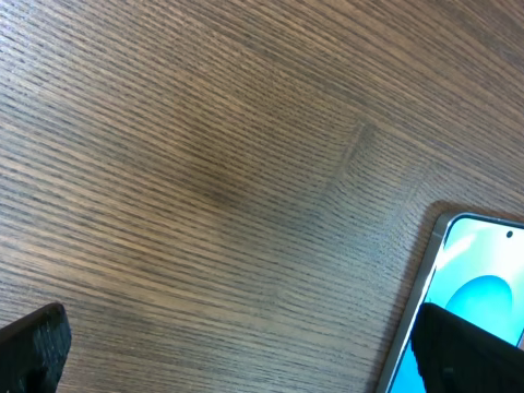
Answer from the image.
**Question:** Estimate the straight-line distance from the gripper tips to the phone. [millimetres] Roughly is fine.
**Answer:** Roughly 130 millimetres.

